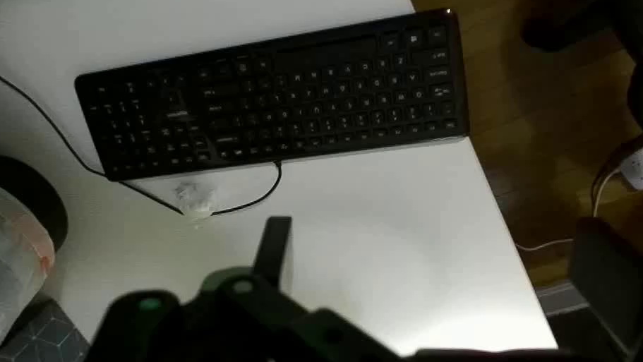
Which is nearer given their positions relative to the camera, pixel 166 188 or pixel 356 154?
pixel 356 154

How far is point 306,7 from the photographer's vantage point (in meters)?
0.548

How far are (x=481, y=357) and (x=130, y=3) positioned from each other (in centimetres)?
59.1

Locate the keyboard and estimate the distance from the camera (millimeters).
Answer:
(300, 84), 571 millimeters

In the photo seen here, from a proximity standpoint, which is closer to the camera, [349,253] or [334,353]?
[334,353]

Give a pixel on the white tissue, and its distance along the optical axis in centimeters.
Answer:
(196, 198), 65.3 centimeters

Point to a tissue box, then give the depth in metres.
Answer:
[41, 356], 0.754 metres

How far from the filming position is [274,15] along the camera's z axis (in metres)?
0.558

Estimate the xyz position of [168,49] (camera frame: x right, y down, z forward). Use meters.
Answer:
(-0.175, -0.150, 0.598)

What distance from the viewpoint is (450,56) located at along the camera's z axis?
530 mm

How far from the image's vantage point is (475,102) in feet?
4.343

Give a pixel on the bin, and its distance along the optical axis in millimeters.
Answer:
(34,196), 682 millimeters

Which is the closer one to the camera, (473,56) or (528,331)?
(528,331)

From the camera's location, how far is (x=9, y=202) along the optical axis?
2.049ft

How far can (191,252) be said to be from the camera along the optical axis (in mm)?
729

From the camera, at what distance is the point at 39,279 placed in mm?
657

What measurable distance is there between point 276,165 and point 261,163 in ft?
0.086

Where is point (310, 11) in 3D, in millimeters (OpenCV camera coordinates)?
(-12, -179, 549)

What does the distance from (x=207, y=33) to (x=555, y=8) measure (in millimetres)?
939

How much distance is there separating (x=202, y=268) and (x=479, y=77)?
2.894 feet

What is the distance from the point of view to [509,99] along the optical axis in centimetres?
130.6
